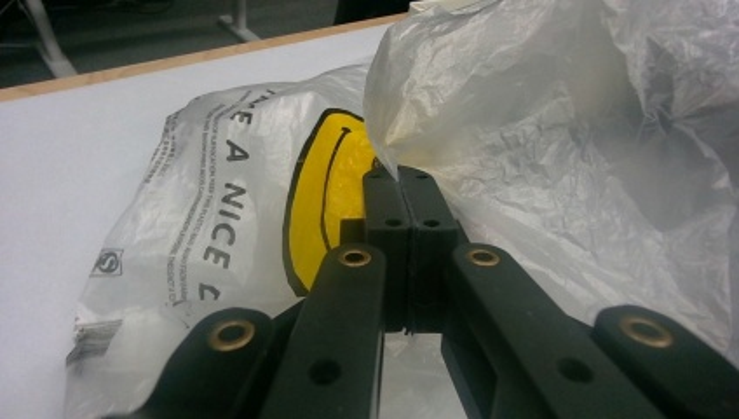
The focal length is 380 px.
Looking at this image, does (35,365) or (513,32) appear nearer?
(513,32)

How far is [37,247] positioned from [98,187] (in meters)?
0.05

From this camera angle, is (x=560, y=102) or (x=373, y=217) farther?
(x=560, y=102)

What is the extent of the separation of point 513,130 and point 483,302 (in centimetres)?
11.7

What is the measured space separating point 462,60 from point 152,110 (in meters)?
0.29

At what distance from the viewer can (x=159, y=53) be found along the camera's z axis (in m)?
1.59

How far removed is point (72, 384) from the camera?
0.18 m

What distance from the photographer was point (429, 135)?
14.8 centimetres

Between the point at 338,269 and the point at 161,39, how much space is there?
1.99 m

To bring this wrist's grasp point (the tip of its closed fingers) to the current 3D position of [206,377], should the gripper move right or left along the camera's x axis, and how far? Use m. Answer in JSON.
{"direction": "left", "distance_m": 0.032}

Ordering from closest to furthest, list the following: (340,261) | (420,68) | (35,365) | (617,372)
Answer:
1. (617,372)
2. (340,261)
3. (420,68)
4. (35,365)

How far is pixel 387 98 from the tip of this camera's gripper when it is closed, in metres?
0.06

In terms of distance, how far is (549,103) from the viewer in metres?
0.16

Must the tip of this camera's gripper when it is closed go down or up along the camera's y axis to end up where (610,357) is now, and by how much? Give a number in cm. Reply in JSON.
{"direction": "down", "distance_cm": 2.1}

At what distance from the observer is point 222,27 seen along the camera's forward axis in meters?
1.85

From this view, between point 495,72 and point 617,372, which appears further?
point 495,72

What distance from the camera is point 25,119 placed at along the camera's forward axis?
0.955ft

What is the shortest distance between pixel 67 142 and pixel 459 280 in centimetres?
33.2

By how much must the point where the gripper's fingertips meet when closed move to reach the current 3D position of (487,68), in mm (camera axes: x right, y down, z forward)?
(37, -58, 39)

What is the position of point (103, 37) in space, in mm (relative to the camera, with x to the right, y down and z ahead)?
(-1122, -726, 1582)

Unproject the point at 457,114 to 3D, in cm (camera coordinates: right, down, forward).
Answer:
(3.5, -3.8, 14.9)

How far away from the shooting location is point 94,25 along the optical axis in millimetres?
1628

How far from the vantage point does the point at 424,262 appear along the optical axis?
85 mm

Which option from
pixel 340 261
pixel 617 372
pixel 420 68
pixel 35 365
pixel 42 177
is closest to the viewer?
pixel 617 372

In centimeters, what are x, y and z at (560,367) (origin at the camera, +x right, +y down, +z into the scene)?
(2.6, 2.2, 5.2)

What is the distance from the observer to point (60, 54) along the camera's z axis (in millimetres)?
1357
